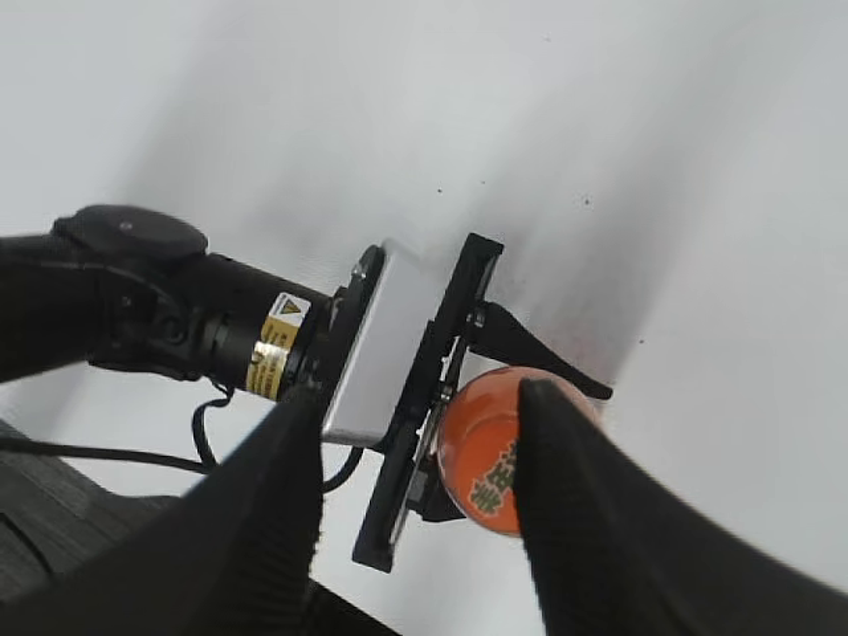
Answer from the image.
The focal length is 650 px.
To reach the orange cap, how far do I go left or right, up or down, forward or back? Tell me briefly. 17 mm right, 38 mm down and 50 mm forward in the gripper frame.
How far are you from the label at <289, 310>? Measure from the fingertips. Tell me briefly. Estimated at 175 mm.
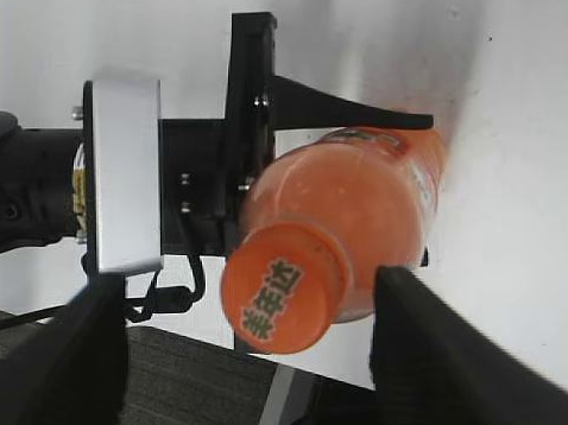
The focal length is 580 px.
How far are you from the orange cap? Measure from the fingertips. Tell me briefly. Estimated at 19 mm.
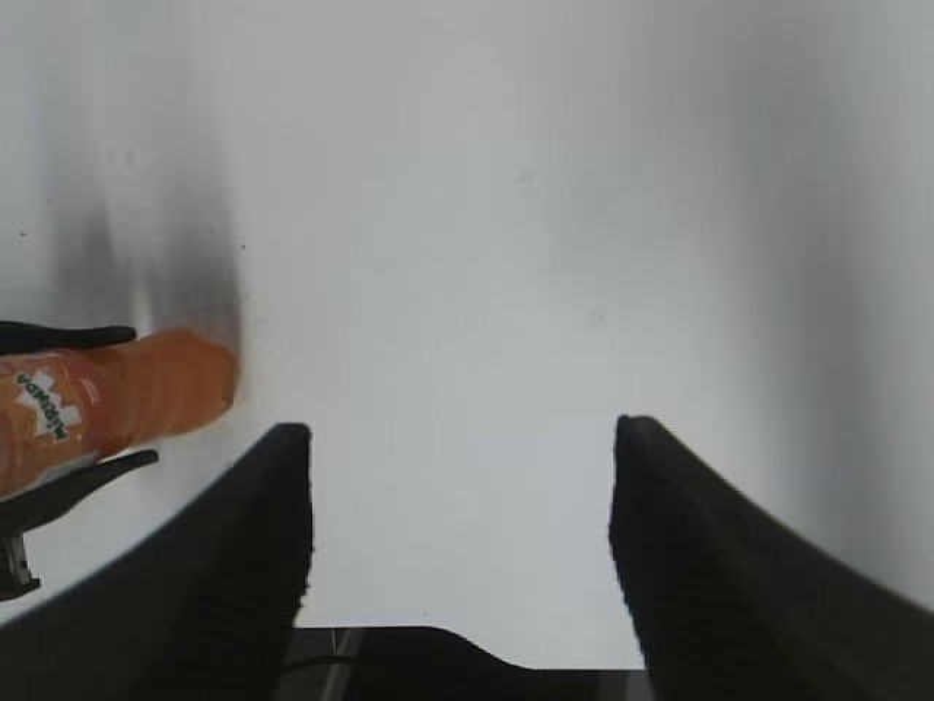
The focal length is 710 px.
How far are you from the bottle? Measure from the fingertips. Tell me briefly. Estimated at 254 mm.
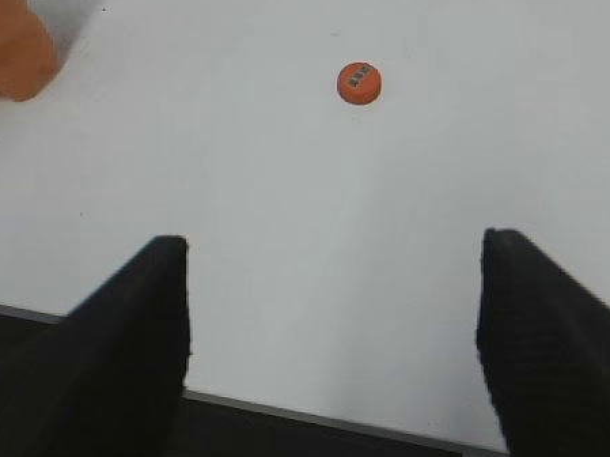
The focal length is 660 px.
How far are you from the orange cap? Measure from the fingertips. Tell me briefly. Estimated at 307 mm.
